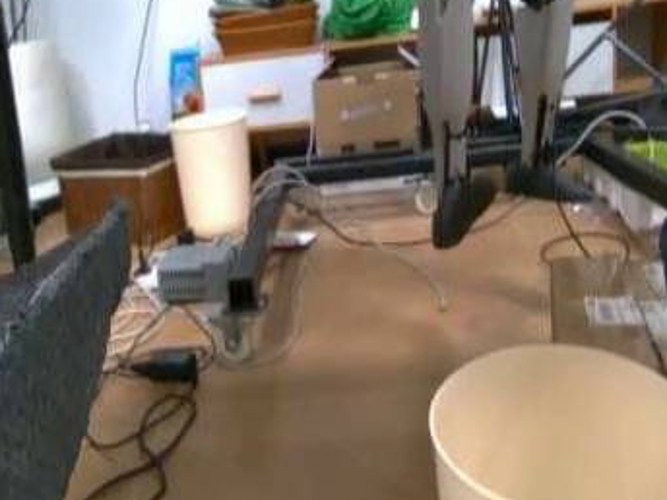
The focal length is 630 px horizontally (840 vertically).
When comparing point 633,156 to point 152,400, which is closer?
point 152,400

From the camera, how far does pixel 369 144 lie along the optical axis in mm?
2189

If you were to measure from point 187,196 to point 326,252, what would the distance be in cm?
49.8

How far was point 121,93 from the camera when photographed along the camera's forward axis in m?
2.71

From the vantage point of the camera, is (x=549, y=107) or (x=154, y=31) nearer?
(x=549, y=107)

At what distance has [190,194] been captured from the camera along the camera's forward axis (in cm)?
196.9

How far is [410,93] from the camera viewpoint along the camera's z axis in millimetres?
2111

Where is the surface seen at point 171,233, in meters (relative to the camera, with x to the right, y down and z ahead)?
(-0.538, -0.043, 2.094)

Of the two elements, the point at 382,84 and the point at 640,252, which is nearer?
the point at 640,252

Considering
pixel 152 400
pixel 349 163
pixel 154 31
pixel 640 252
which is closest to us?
pixel 152 400

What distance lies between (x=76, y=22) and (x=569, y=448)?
8.404 feet

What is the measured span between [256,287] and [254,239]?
0.17 meters

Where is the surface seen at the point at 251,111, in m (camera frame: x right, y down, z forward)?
(-0.309, -0.394, 2.367)

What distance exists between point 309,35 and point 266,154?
15.75 inches

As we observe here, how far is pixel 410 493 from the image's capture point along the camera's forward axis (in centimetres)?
94.2

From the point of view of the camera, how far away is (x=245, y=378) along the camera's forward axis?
1266 mm

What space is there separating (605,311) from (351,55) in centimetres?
161.0

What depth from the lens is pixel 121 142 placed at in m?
2.33

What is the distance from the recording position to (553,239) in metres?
1.71

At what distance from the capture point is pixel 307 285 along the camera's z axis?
5.302ft

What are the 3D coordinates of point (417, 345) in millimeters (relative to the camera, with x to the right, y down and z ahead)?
(175, 147, 1303)

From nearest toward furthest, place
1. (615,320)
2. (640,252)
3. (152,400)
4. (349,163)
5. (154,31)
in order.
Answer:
(615,320)
(152,400)
(640,252)
(349,163)
(154,31)

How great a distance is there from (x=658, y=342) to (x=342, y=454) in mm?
498
